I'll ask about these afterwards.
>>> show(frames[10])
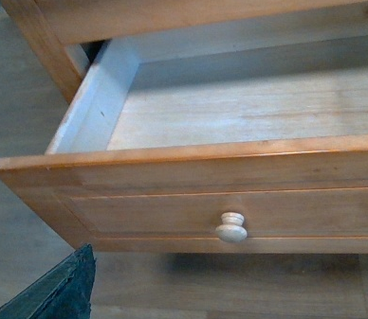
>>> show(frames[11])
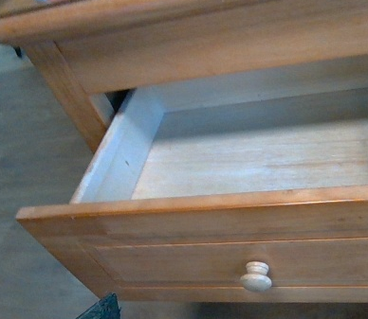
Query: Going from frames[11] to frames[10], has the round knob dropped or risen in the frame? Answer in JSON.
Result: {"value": "risen"}
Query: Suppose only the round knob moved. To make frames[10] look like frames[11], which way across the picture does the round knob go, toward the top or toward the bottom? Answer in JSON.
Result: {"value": "toward the bottom"}
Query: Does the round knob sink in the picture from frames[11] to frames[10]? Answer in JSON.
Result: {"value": "no"}
